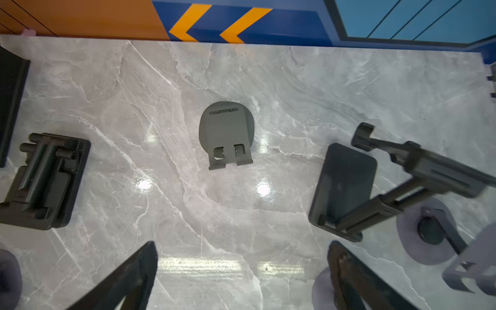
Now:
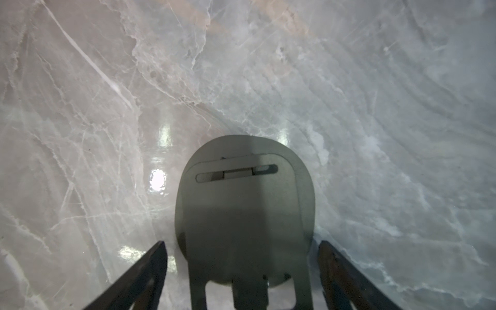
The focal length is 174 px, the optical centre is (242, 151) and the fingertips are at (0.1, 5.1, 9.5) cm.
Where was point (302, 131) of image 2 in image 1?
[249, 99]
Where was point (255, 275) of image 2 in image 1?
[231, 144]
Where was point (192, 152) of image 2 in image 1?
[205, 108]
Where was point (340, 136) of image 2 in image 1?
[264, 101]
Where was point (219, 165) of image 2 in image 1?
[217, 108]
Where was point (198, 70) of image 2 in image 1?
[206, 75]
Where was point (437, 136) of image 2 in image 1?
[300, 100]
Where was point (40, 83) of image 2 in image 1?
[132, 80]
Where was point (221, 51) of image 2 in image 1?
[215, 67]
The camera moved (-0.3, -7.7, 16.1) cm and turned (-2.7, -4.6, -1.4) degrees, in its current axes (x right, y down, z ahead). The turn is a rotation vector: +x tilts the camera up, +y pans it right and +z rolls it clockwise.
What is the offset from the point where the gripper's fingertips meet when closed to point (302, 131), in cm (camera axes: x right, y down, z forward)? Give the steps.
Same point in image 1: (249, 99)
Lens distortion: small, but non-square pixels can throw off triangulation
Estimated depth ≈ 11.1 cm
Right of the camera = (x - centre x) * depth / focal length = (302 - 242) * 11.1 / 174 = 3.8 cm
Down from the camera = (y - centre y) * depth / focal length = (131 - 151) * 11.1 / 174 = -1.3 cm
From the fingertips = (right, down, depth) - fingertips = (3.8, -1.3, 11.1) - (0.1, 5.1, 9.5) = (3.7, -6.4, 1.6) cm
Between the fingers? no
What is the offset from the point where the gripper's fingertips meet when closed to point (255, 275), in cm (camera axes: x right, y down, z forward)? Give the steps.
Same point in image 1: (231, 144)
Lens distortion: small
With the camera's turn undone = (231, 144) rotated by (2.7, 4.6, 1.4) degrees = (245, 136)
Shift in y = 136 - 275 = -139 px
Pixels from centre = 136 - 151 = -15 px
Depth = (focal length * move down - pixels from centre * move ahead) / shift = (174 * (-7.7) - (-15) * 16.1) / (-139) = (-1339.8 - (-241.5)) / (-139) = -1098.3 / (-139) = 7.9 cm
Right of the camera ≈ 0.6 cm
Down from the camera ≈ 5.3 cm
From the fingertips = (right, down, depth) - fingertips = (0.6, 5.3, 7.9) - (0.1, 5.1, 9.5) = (0.5, 0.2, -1.6) cm
Between the fingers? yes
